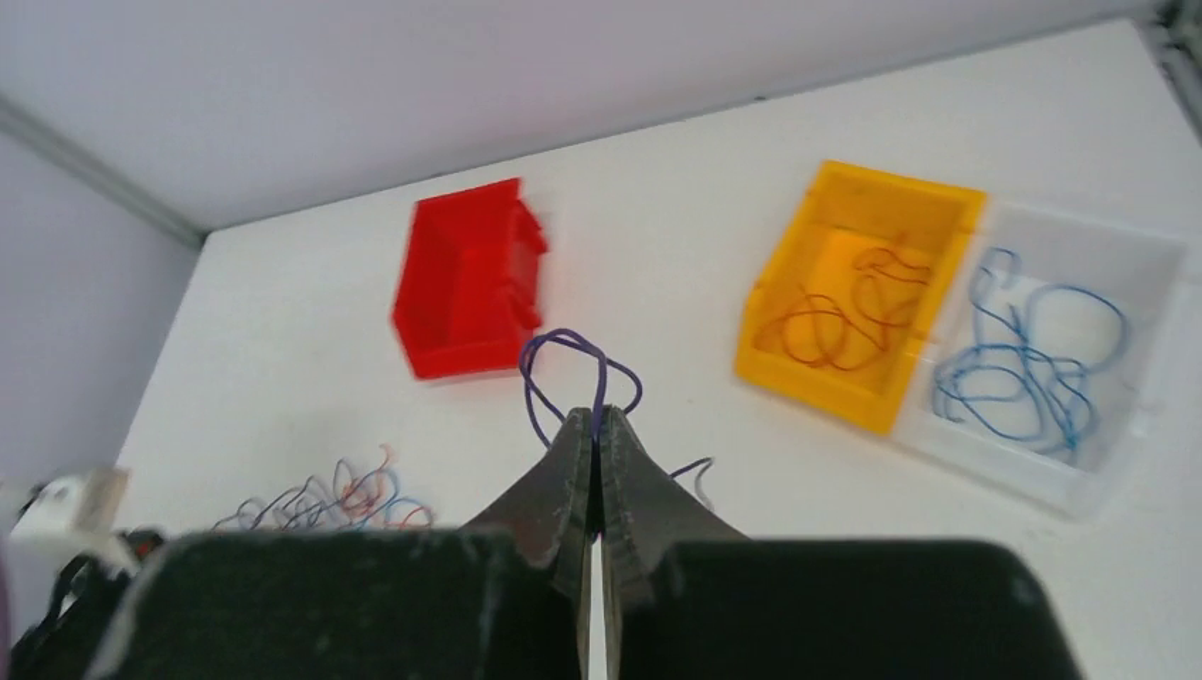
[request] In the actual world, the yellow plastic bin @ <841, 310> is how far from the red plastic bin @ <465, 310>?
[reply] About 36.3 centimetres.
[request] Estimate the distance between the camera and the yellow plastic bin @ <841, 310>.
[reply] It's about 49.5 centimetres away.
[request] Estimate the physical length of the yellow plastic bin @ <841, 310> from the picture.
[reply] Best guess, 18.4 centimetres.
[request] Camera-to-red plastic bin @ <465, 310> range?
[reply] 63.3 centimetres from the camera.
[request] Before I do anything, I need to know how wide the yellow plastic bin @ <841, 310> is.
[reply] That'd be about 11.9 centimetres.
